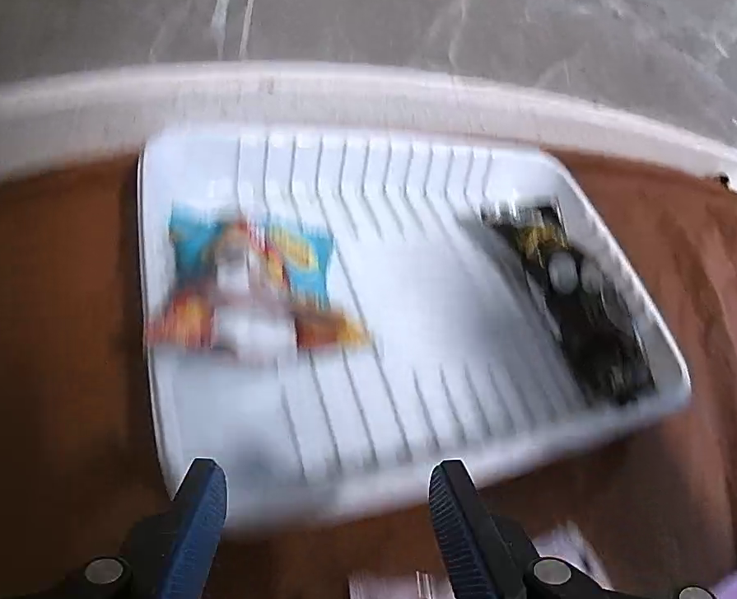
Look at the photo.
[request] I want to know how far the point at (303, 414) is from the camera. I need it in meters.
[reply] 0.200
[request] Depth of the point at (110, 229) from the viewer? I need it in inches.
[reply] 8.8
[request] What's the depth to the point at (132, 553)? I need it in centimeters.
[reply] 7.4
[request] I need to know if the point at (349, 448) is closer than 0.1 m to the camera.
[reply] No
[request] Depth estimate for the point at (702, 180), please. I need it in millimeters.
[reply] 487
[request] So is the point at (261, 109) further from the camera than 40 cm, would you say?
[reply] No
